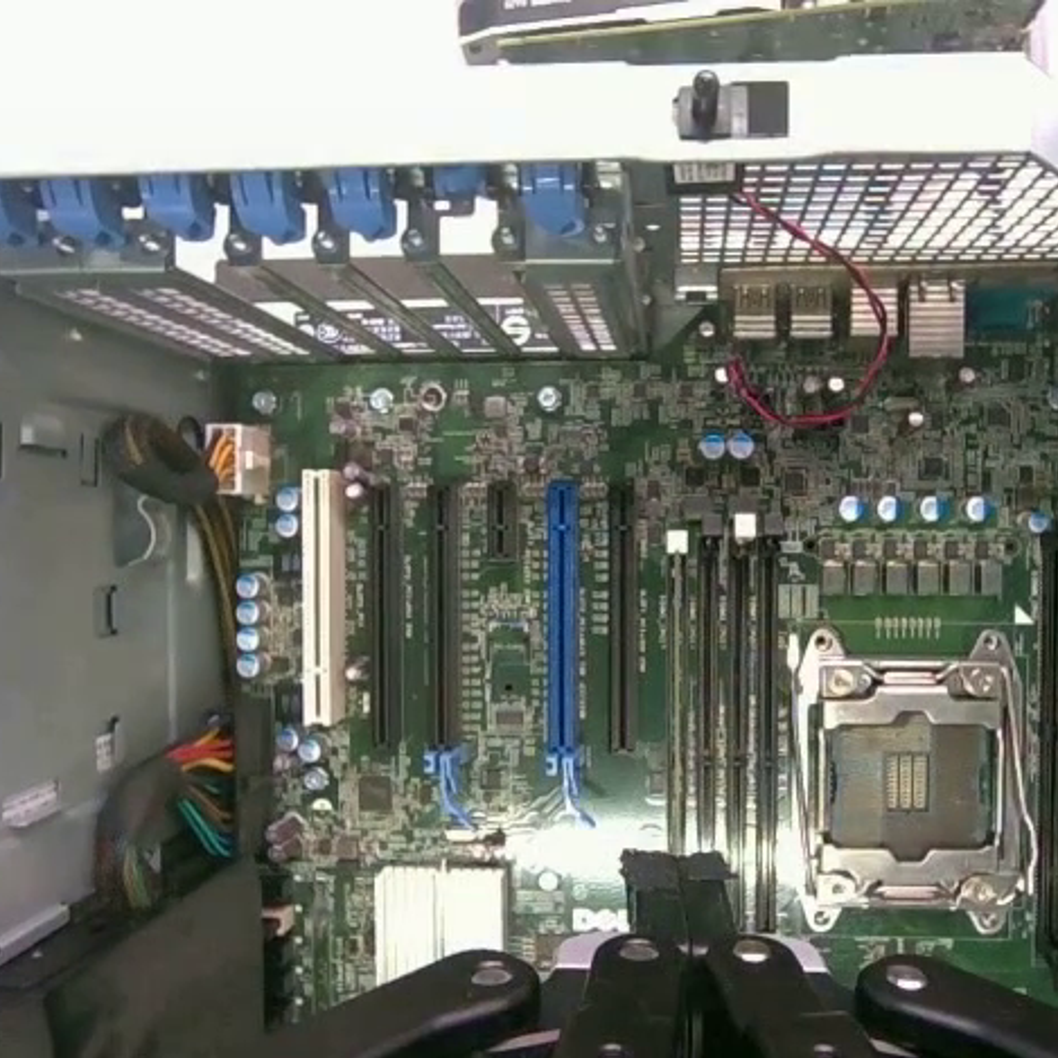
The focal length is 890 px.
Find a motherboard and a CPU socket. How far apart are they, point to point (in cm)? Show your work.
Motherboard: pixel (580, 614), depth ≈ 30.6 cm
CPU socket: pixel (912, 810), depth ≈ 29.8 cm
Gap in the image plane ≈ 13.0 cm
Depth gap = 30.6 - 29.8 = 0.8 cm
Distance = √(gap in the image plane² + depth gap²) = √(13.0² + 0.8²) = 13.0 cm
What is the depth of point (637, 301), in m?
0.243
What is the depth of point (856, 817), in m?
0.298
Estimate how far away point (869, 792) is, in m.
0.298
